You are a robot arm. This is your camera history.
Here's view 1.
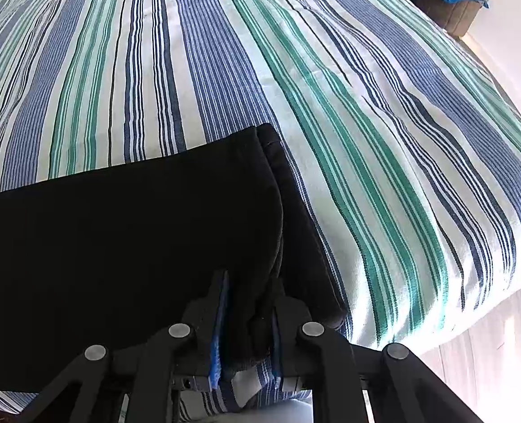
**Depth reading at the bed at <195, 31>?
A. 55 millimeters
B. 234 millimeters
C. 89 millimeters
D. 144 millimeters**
B

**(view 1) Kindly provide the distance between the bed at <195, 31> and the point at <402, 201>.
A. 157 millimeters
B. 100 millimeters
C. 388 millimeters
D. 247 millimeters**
D

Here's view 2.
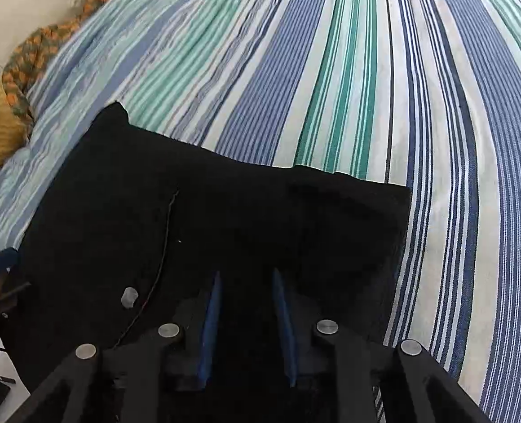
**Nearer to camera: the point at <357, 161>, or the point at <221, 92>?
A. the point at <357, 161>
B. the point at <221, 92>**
A

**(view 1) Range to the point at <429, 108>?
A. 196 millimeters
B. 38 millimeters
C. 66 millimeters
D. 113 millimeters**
A

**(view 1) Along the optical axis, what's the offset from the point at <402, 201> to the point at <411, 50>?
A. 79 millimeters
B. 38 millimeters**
A

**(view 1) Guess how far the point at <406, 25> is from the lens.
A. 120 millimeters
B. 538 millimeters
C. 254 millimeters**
C

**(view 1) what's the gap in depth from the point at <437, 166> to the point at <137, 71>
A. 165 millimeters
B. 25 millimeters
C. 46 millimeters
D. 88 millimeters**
C

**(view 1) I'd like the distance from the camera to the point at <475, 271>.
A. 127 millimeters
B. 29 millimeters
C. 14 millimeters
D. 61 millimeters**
A

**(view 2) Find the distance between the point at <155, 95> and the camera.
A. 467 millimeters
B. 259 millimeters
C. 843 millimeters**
B

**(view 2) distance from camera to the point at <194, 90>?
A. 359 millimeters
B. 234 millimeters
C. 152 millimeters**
B

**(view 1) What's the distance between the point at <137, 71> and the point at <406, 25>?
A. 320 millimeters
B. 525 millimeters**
A

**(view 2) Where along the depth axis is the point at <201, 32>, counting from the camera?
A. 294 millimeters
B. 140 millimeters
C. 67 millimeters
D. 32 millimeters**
A

